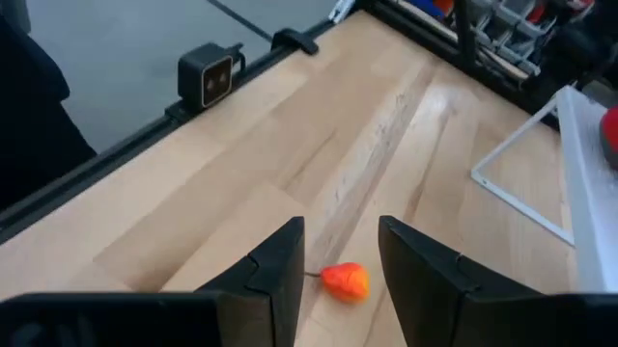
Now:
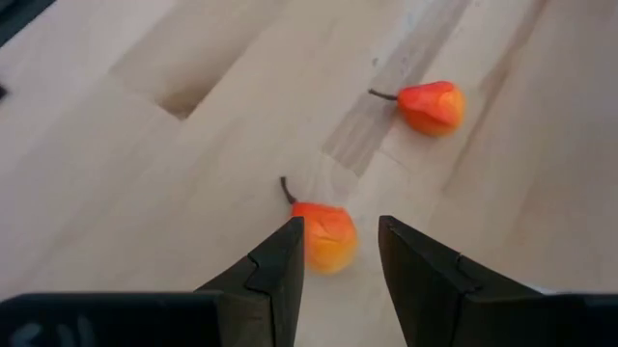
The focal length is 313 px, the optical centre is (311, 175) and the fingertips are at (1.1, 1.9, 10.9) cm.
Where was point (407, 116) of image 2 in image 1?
[328, 289]
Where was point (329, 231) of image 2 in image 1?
out of view
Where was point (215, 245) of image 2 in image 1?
out of view
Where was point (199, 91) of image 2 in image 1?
[166, 273]
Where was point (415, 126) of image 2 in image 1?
[336, 297]
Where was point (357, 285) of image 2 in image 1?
out of view
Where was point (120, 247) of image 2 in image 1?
out of view
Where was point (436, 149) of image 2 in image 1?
[354, 315]
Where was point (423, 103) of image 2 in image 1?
[338, 280]
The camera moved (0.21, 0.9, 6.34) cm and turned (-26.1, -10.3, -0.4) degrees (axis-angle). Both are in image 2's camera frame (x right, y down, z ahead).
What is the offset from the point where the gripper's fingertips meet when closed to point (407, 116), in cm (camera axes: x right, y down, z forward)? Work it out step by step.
Same point in image 1: (328, 289)
Lens distortion: small
Corrected for the turn = (328, 289) rotated by (26.1, 10.3, 0.4) degrees = (384, 143)
Parallax in y = 143 - 116 = 27 px
Pixels from centre = 143 - 175 = -32 px
Depth = (focal length * move down - pixels from centre * move ahead) / parallax = (313 * 0.9 - (-32) * 6.34) / 27 = (281.7 - (-202.88)) / 27 = 484.58 / 27 = 17.9 cm
Right of the camera = (x - centre x) * depth / focal length = (407 - 311) * 17.9 / 313 = 5.5 cm
Down from the camera = (y - centre y) * depth / focal length = (116 - 175) * 17.9 / 313 = -3.4 cm
Offset = (right, down, depth) - fingertips = (5.5, -3.4, 17.9) - (1.1, 1.9, 10.9) = (4.4, -5.3, 7.0) cm
Between the fingers? no
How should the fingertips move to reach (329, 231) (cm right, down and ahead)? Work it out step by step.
Same point in image 1: out of view, so can't triangulate
Estimated depth: about 14.2 cm
Right of the camera = (x - centre x) * depth / focal length = (329 - 311) * 14.2 / 313 = 0.8 cm
Down from the camera = (y - centre y) * depth / focal length = (231 - 175) * 14.2 / 313 = 2.5 cm
Offset = (right, down, depth) - fingertips = (0.8, 2.5, 14.2) - (1.1, 1.9, 10.9) = (-0.3, 0.6, 3.3) cm
Between the fingers? no
